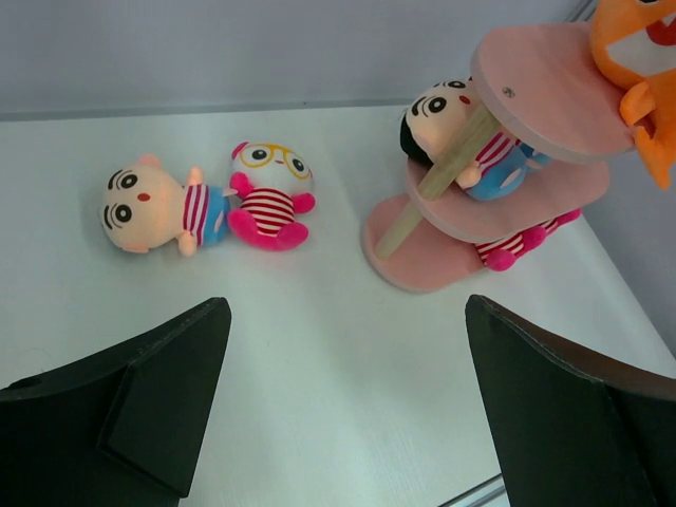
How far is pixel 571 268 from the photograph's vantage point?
82.2 centimetres

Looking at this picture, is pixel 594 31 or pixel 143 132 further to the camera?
pixel 143 132

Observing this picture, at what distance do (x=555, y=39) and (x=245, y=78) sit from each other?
1.605 feet

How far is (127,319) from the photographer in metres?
0.536

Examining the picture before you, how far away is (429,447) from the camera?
576 mm

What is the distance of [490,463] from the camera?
0.587m

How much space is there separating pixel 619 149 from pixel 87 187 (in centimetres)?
68.2

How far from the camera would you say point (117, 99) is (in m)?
0.670

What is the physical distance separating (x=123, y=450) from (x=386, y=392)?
21.56 inches

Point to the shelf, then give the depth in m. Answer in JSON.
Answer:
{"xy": [528, 85], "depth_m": 0.409}

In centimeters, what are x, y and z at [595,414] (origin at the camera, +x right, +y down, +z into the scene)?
(4.4, 2.8, 7.1)

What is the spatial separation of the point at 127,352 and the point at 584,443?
0.096 m

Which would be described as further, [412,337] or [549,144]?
[412,337]

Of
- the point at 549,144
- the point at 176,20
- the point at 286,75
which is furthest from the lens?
the point at 286,75

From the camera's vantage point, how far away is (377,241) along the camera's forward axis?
679mm

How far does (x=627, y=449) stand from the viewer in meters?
0.062

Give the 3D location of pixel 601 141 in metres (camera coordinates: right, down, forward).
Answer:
(0.256, -0.112, 0.404)

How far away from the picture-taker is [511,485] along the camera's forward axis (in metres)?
0.108
